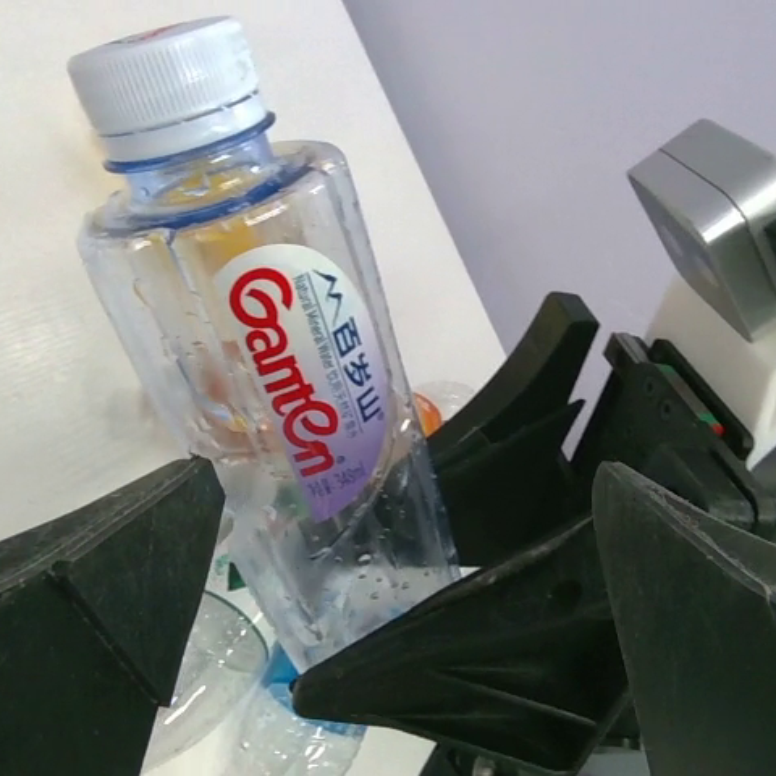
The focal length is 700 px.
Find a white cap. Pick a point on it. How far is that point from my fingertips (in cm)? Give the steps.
Where the fingertips would meet: pixel (402, 473), depth ≈ 14.9 cm
White cap: pixel (165, 84), depth ≈ 11.8 cm
Ahead = object depth - fingertip depth = 11.8 - 14.9 = -3.1 cm
Right of the fingertips ≈ -3.9 cm
Down from the fingertips ≈ -6.9 cm
Distance = √(ahead² + right² + down²) = √((-3.1)² + (-3.9)² + (-6.9)²) = 8.5 cm
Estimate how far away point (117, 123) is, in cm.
12.0
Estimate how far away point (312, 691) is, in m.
0.182
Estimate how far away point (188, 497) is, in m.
0.132
